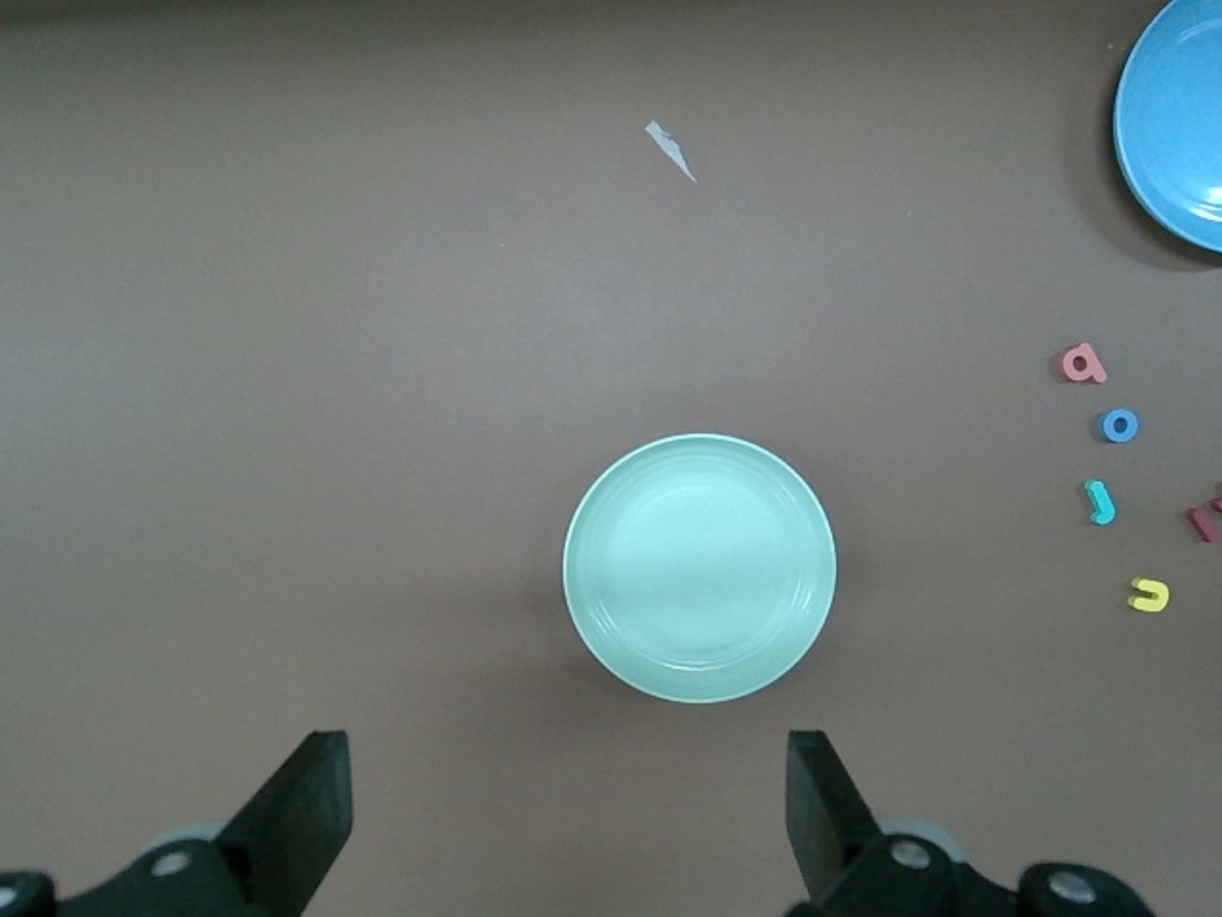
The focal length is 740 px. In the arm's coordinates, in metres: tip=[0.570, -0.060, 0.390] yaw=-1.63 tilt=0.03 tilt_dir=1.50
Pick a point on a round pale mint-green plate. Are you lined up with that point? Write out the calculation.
Round pale mint-green plate: at (697, 549)
Spot straight below the gripper: (621, 504)
Gap right in the image ~ 0.057 m
Gap up in the image ~ -0.035 m
Image right, in the arm's axes = (cos(yaw), sin(yaw)) = (cos(-1.63), sin(-1.63)) = (-0.059, -0.998)
Image up, in the arm's axes = (-sin(yaw), cos(yaw)) = (0.998, -0.059)
Move = gap right * image right + gap up * image up = 0.057 * (-0.059, -0.998) + (-0.035) * (0.998, -0.059) = (-0.038, -0.055) m
Target = tip + move = (0.570, -0.060) + (-0.038, -0.055) = (0.532, -0.115) m
Distance to move = sqrt((-0.038)**2 + (-0.055)**2) = 0.067 m
Lined up (within 0.02 m)? 0.067 >= 0.02, so no
